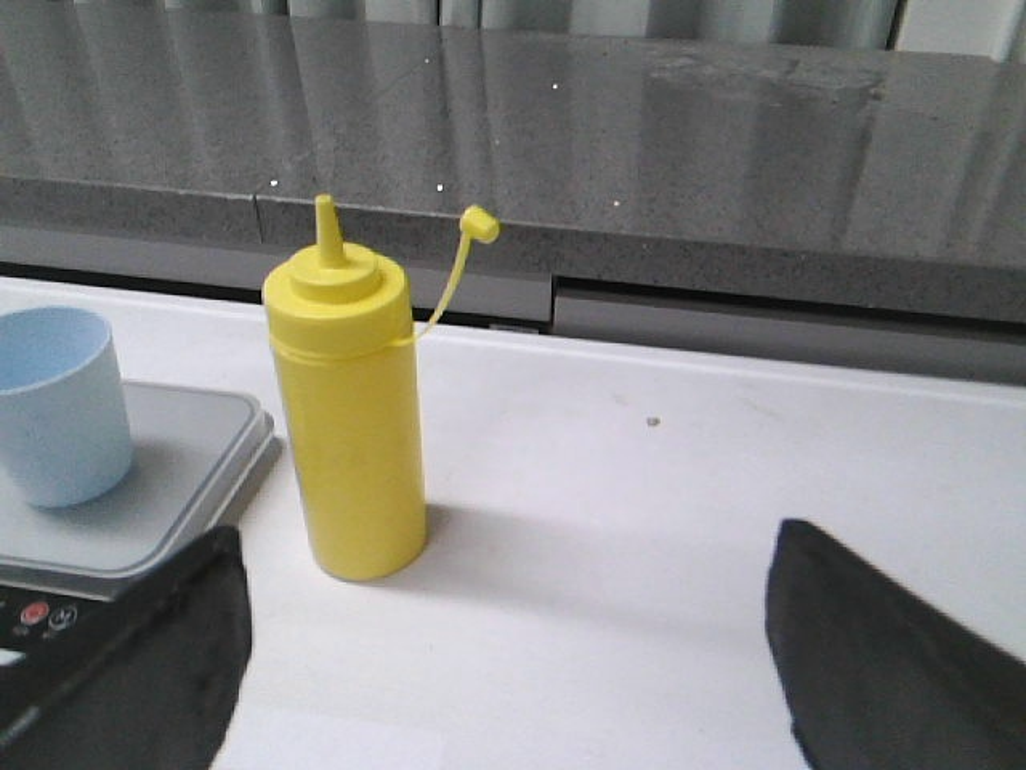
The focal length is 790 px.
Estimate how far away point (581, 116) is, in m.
0.76
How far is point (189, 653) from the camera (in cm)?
9.5
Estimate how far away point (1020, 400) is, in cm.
54.1
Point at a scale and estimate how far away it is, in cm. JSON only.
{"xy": [204, 441], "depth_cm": 44.6}
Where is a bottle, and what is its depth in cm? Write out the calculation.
Location: (337, 300)
Endpoints: (282, 398), (415, 374)
Apparent size = sqrt((415 - 282)^2 + (398 - 374)^2) = 135 px
Real size ≈ 5.9 cm
Depth = focal length * real size / apparent size = 790 * 5.9 / 135 = 34.5 cm
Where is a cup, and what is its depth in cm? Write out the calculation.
Location: (66, 440)
Endpoints: (66, 307), (66, 504)
Apparent size = 504 - 307 = 197 px
Real size ≈ 9.9 cm
Depth = focal length * real size / apparent size = 790 * 9.9 / 197 = 39.7 cm
